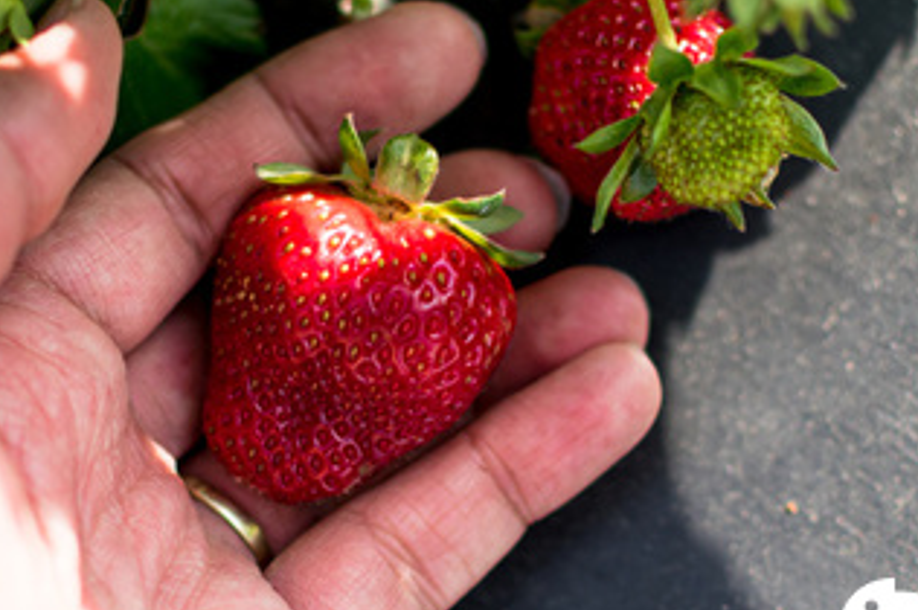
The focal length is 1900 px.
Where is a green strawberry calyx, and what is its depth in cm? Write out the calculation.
Position in the image: (411, 190)
Endpoints: (254, 167), (538, 257)
Size in the image = sqrt((538 - 254)^2 + (257 - 167)^2) = 298 px
True size ≈ 4.1 cm
Distance from the camera = focal length * true size / size in the image = 1900 * 4.1 / 298 = 26.1 cm
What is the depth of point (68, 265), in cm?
26.1
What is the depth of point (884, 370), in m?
0.300
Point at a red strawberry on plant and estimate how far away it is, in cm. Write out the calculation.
Position in the image: (352, 320)
Endpoints: (257, 489), (434, 152)
Size in the image = sqrt((434 - 257)^2 + (489 - 152)^2) = 381 px
True size ≈ 5.1 cm
Distance from the camera = focal length * true size / size in the image = 1900 * 5.1 / 381 = 25.4 cm
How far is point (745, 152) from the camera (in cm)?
24.5
